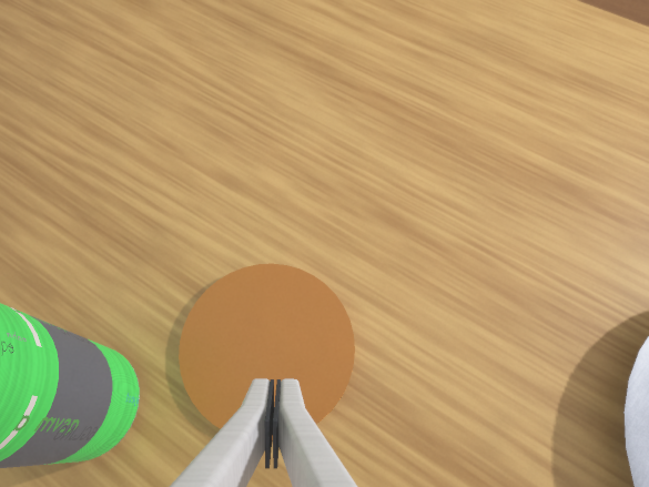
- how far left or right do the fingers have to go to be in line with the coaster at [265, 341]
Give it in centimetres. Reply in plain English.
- For the coaster: 0.8 centimeters to the left.
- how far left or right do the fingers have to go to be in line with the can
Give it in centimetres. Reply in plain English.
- For the can: 7.4 centimeters to the left.
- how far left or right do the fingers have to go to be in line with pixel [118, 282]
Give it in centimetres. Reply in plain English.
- For pixel [118, 282]: 8.8 centimeters to the left.
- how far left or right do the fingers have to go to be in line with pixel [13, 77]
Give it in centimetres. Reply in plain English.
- For pixel [13, 77]: 17.8 centimeters to the left.
